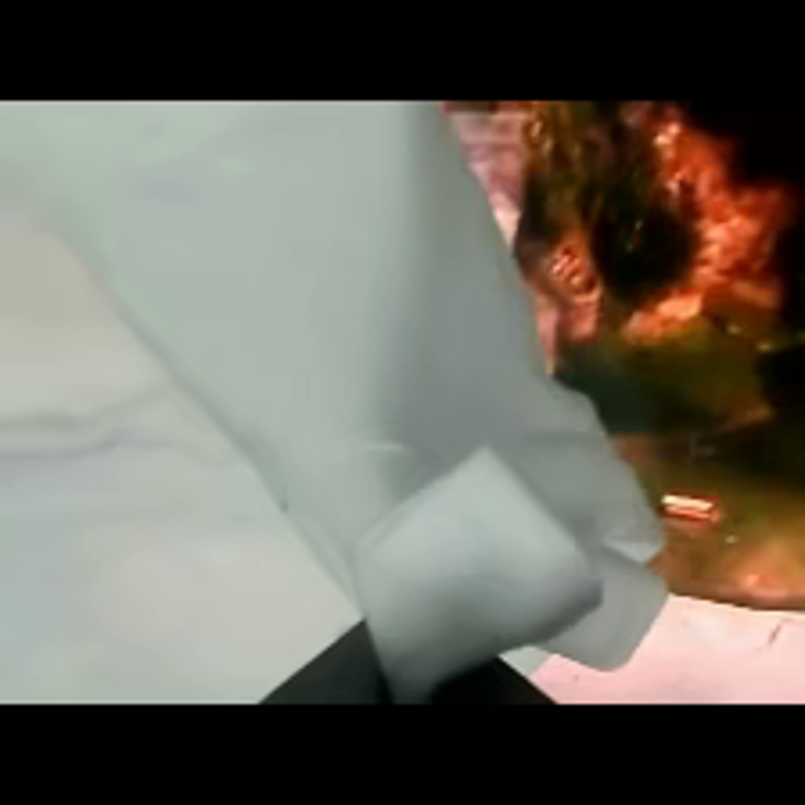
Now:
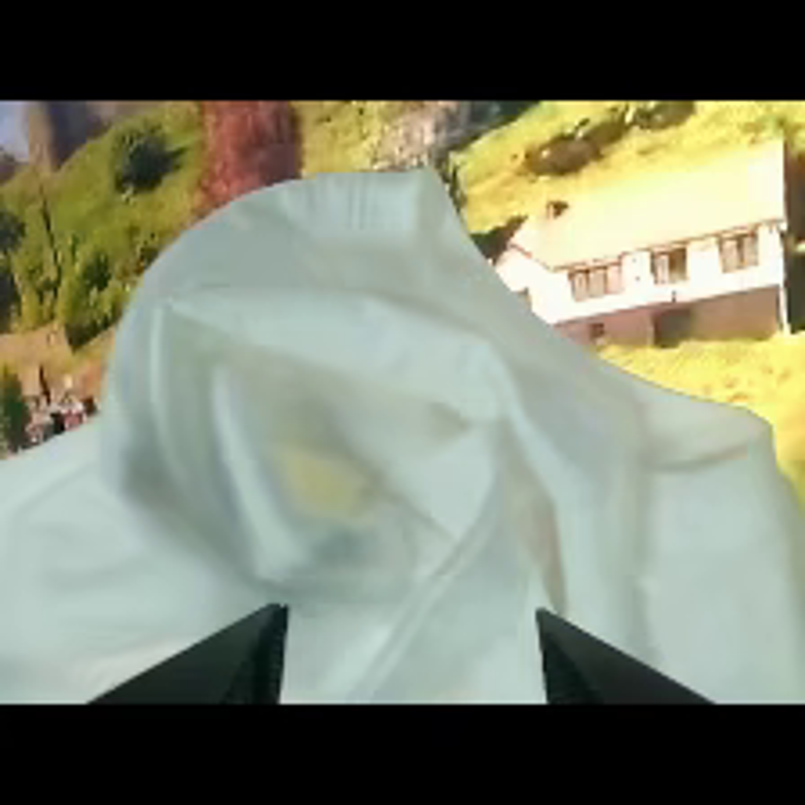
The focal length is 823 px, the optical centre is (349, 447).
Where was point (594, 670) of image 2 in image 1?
on the gripper
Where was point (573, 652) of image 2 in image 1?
on the gripper
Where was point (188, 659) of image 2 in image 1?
on the gripper
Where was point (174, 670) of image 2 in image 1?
on the gripper
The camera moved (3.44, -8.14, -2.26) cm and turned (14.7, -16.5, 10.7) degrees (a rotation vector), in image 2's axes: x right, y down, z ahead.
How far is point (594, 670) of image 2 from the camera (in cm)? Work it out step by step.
In image 1: it moves with the camera, so can't triangulate
Estimated depth ≈ 13.0 cm
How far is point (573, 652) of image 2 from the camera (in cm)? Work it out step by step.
In image 1: it moves with the camera, so can't triangulate
Estimated depth ≈ 13.8 cm
